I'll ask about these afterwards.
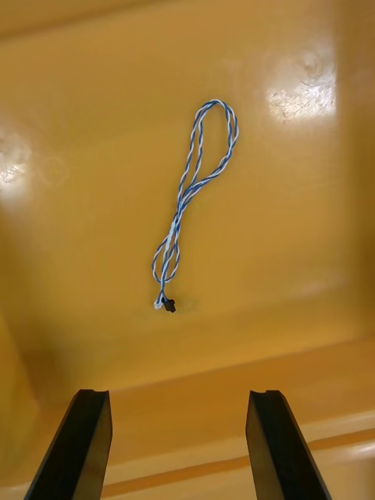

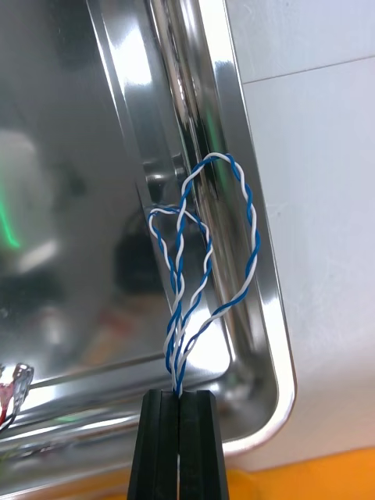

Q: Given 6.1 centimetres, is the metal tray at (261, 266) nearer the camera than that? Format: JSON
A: {"result": false}
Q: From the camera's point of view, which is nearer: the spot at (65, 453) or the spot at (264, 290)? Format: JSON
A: {"result": "spot at (264, 290)"}
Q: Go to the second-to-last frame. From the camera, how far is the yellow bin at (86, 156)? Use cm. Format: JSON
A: {"result_cm": 20.9}
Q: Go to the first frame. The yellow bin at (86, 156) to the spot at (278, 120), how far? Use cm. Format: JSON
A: {"result_cm": 13.2}
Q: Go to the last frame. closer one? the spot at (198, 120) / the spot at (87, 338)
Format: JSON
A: {"result": "spot at (198, 120)"}
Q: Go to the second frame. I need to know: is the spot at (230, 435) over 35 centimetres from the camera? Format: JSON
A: {"result": false}
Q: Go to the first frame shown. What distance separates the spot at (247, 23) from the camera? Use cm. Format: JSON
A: {"result_cm": 19.1}
